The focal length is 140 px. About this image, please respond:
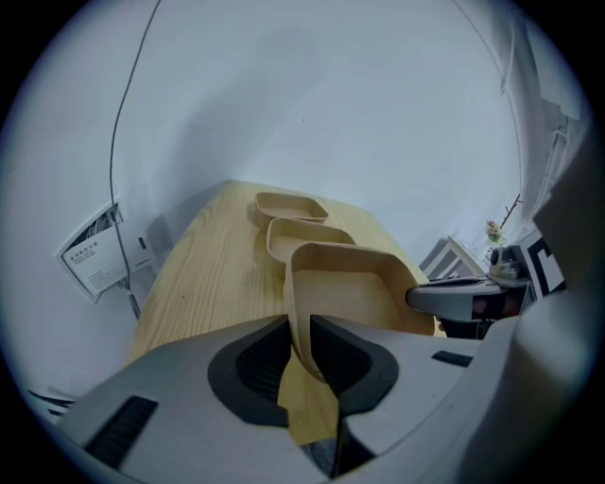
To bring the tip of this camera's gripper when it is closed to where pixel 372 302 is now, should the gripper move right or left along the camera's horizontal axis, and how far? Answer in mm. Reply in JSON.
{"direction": "right", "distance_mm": 76}

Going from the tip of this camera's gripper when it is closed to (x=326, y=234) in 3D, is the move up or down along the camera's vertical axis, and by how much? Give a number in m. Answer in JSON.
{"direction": "up", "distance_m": 0.069}

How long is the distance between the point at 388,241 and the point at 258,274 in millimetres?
419

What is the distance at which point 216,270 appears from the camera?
18.7cm

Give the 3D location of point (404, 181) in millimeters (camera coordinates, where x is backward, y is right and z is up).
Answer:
(-546, 468, 278)

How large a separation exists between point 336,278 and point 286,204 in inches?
10.40

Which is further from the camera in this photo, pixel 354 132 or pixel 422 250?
pixel 422 250

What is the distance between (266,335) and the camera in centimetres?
7.2

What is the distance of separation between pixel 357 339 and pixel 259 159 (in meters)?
0.518

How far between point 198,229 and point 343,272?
26.0 centimetres

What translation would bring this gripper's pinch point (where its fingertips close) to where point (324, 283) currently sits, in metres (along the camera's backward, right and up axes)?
(-0.035, 0.016, 0.011)

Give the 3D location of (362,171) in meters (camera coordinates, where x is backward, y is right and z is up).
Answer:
(-0.500, 0.236, 0.277)

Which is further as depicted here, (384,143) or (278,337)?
(384,143)

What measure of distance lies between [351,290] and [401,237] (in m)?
0.846

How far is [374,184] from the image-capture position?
21.35 inches

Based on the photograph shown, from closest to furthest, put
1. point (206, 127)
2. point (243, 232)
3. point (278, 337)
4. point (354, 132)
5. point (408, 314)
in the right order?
point (278, 337)
point (408, 314)
point (243, 232)
point (206, 127)
point (354, 132)

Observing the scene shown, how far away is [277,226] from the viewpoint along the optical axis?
0.254 meters

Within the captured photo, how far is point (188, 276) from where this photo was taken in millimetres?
164

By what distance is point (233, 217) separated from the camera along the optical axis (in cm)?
29.0

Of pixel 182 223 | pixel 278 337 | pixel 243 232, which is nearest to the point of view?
pixel 278 337

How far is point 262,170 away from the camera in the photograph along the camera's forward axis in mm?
451

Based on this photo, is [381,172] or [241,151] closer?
[241,151]

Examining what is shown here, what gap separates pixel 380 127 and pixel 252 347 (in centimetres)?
65.4

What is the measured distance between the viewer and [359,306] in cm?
14.5

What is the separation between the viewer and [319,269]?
0.486ft

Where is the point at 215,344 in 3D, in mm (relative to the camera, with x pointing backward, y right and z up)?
(-55, -43, -50)

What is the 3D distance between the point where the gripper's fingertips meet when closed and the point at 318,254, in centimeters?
5.2
